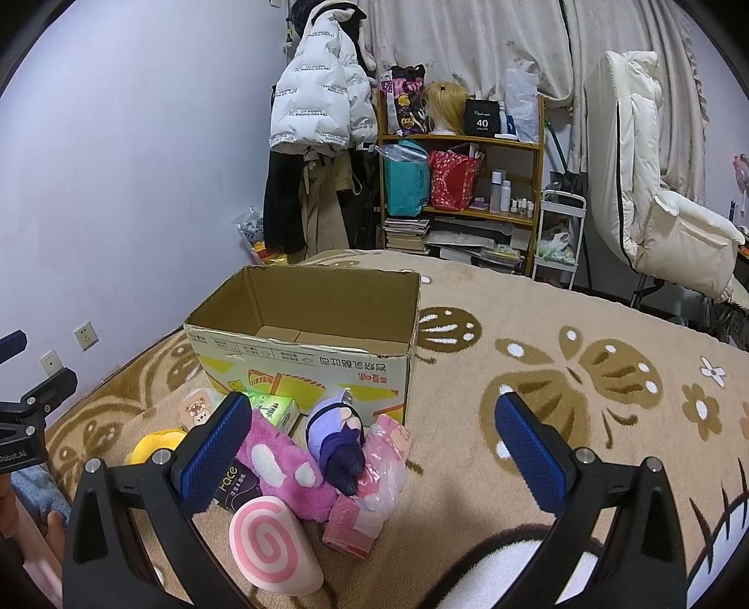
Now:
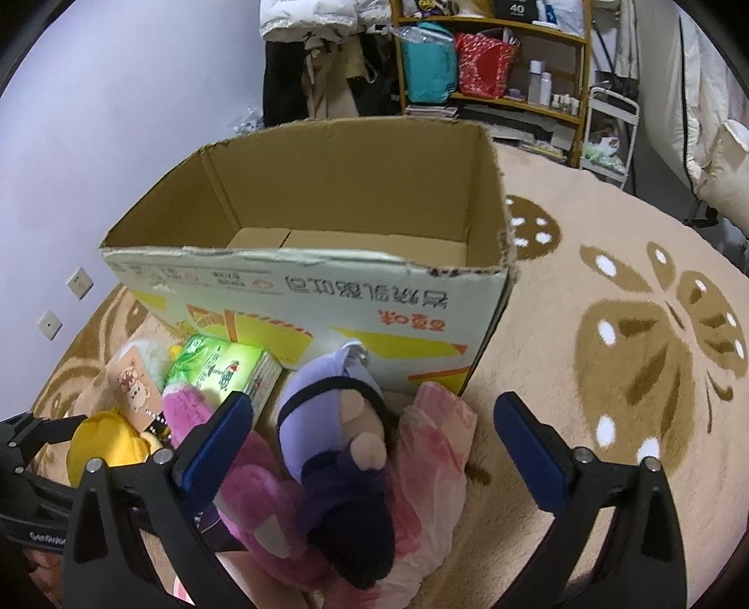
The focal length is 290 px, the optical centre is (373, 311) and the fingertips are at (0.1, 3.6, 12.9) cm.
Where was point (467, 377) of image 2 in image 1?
[403, 412]
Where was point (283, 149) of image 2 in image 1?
[301, 280]
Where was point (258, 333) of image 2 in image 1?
[291, 389]
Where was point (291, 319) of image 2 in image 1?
[316, 379]
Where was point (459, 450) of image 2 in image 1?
[401, 449]
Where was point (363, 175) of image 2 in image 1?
[350, 302]
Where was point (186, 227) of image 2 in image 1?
[232, 319]
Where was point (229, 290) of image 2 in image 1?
[286, 362]
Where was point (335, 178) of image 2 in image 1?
[333, 302]
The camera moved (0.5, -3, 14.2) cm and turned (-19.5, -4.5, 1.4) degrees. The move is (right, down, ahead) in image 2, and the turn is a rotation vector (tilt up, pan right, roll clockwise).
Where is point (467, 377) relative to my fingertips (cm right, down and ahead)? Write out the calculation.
Same point in image 1: (403, 412)
Lens distortion: too large to triangulate
Depth ≈ 13.3 cm
Right of the camera ≈ 4.6 cm
Down from the camera ≈ 3.2 cm
From the fingertips = (right, down, depth) - fingertips = (4.6, 3.2, 13.3) - (0.1, 3.6, 12.9) = (4.5, -0.4, 0.4) cm
Between the fingers? maybe
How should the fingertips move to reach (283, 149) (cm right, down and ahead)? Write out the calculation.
Same point in image 1: (301, 280)
Lens distortion: too large to triangulate
Depth ≈ 20.4 cm
Right of the camera ≈ -7.4 cm
Down from the camera ≈ -13.3 cm
From the fingertips = (right, down, depth) - fingertips = (-7.4, -13.3, 20.4) - (0.1, 3.6, 12.9) = (-7.5, -16.9, 7.5) cm
Between the fingers? no
